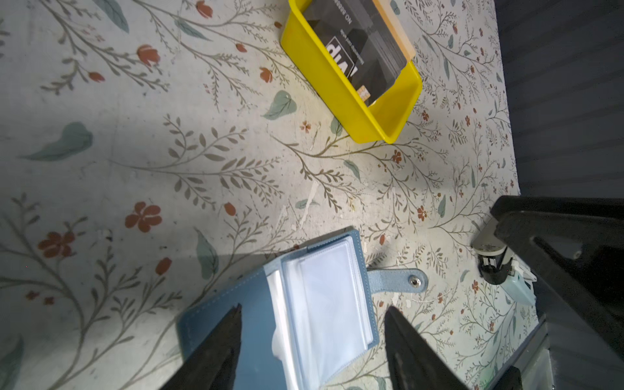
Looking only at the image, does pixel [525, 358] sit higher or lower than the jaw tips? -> Pixel [525, 358] is lower in the image.
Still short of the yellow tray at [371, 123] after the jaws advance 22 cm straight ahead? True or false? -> False
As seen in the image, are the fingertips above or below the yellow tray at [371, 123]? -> In the image, the fingertips are below the yellow tray at [371, 123].
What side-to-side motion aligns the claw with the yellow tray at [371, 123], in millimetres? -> Looks like 50 mm to the right.
